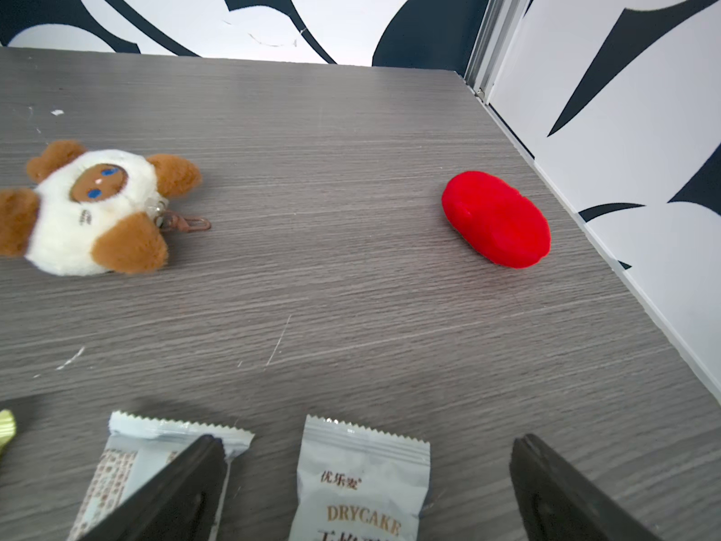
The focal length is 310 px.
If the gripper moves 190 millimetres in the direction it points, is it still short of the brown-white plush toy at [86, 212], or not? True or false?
False.
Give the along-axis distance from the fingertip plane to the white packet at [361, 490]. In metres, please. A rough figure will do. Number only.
0.01
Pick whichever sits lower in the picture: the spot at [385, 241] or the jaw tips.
The jaw tips.
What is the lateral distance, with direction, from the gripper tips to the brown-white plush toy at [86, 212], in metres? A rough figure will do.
0.14 left
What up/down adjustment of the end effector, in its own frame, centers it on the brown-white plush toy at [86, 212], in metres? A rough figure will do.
0.05 up
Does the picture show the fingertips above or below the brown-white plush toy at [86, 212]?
Below.
